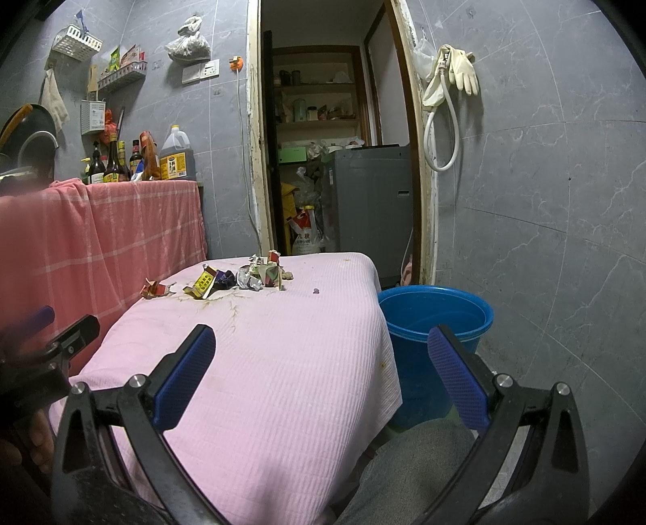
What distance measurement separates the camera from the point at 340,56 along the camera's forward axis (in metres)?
1.786

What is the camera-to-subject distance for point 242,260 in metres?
0.602

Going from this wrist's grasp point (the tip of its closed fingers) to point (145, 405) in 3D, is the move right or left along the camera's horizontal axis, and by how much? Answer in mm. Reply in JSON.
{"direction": "left", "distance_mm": 57}

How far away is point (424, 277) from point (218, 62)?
4.344 feet

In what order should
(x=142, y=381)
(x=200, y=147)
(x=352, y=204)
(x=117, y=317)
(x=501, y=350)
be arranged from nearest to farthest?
(x=142, y=381), (x=117, y=317), (x=501, y=350), (x=200, y=147), (x=352, y=204)

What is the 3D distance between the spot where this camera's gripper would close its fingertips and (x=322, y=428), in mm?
117

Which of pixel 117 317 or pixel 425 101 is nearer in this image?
pixel 117 317

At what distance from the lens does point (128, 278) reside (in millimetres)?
415

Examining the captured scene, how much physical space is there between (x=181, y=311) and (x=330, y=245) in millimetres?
1347

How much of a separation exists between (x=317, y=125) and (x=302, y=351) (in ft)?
7.131

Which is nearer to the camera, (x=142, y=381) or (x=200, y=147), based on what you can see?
(x=142, y=381)

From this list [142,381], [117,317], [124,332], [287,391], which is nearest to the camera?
[142,381]

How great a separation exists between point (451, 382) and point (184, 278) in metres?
0.529

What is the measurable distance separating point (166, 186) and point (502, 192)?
1.045 m

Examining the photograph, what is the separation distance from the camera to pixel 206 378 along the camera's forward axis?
208mm

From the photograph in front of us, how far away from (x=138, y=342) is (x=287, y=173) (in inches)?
71.63

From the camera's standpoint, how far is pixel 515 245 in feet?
1.996

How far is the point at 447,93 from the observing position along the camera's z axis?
0.688 m

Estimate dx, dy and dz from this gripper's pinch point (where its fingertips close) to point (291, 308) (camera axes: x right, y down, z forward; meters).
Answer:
(-0.038, 0.033, 0.203)

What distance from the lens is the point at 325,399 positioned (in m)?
0.201

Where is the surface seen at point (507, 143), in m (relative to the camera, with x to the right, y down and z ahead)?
(0.604, -0.362, 0.559)

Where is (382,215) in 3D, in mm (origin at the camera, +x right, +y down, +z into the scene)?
(354, -230, 1340)

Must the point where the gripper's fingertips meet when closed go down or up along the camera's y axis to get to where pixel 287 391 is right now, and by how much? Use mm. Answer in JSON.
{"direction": "down", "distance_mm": 87}

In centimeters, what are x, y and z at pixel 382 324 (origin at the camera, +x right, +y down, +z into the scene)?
(8.8, 9.2, 32.4)

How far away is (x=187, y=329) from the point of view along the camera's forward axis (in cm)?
29.5

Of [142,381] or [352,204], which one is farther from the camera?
[352,204]

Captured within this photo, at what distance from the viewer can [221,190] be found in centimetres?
88.8
